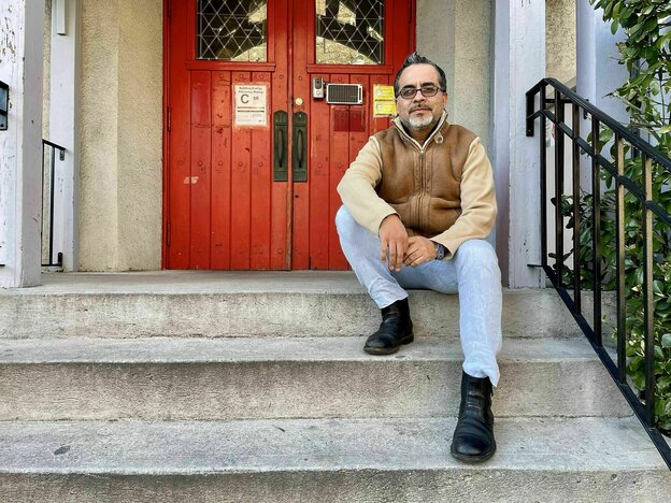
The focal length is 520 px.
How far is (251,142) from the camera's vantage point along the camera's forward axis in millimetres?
3832

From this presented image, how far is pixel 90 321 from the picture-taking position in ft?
7.06

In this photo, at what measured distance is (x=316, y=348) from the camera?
197cm

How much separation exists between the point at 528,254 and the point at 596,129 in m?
0.73

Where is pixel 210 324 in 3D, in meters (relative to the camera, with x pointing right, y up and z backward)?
(-0.52, -0.30, -2.17)

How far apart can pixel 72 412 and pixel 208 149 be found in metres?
2.41

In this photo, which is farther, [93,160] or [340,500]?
[93,160]

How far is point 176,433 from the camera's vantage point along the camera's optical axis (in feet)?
5.52

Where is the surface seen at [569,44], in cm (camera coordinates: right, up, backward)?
(164, 145, -368)

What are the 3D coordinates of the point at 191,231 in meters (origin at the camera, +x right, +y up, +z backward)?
(-1.05, 0.15, -3.83)

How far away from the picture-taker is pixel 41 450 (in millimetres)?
1561

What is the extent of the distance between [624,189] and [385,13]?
2.54 metres

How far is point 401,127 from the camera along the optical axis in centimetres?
215

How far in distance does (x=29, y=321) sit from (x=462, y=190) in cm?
182

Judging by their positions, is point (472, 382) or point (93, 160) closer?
point (472, 382)

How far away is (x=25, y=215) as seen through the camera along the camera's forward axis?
93.9 inches

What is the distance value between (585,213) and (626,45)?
691 mm

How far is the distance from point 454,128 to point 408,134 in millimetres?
197

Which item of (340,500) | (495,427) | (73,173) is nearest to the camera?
(340,500)

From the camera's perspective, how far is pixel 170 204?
383cm

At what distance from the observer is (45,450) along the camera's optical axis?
1.56m

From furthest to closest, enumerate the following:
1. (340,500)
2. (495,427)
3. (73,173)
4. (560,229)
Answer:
(73,173)
(560,229)
(495,427)
(340,500)
